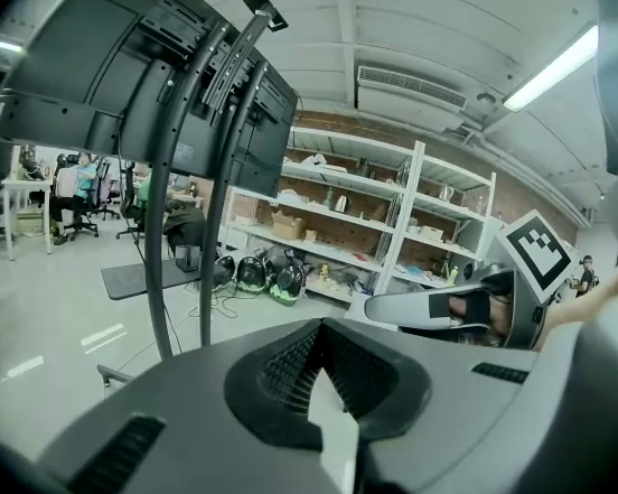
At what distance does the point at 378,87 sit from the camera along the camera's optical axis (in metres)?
1.465

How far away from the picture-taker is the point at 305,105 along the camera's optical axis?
7.254ft

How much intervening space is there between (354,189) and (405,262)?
1.300 metres

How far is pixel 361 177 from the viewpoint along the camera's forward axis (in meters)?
1.628

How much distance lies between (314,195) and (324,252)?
3.375 feet

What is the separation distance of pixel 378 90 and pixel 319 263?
2.459 m

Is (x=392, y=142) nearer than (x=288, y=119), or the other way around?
(x=288, y=119)

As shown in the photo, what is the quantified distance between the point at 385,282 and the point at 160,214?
188.2 centimetres

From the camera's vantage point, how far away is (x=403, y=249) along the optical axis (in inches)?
88.80

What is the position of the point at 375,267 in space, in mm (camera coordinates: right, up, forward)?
(705, -219, 1727)

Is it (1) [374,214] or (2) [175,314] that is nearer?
(2) [175,314]

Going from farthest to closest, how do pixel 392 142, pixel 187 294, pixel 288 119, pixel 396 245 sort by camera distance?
pixel 392 142 > pixel 396 245 > pixel 187 294 > pixel 288 119

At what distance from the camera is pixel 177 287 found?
1.441 metres

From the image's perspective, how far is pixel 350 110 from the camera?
6.624 feet

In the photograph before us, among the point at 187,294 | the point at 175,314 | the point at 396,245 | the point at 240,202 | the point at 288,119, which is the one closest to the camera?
the point at 288,119

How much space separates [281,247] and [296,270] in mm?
655

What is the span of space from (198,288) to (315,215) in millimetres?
1754

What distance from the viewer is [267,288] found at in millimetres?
1830

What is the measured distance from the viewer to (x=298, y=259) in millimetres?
2361

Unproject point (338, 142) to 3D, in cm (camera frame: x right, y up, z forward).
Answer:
(34.5, 124.9, 181.9)

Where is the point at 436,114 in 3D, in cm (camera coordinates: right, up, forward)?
(155.7, 163.6, 144.6)

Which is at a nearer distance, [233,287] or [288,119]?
[288,119]

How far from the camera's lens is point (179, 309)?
1.181 meters
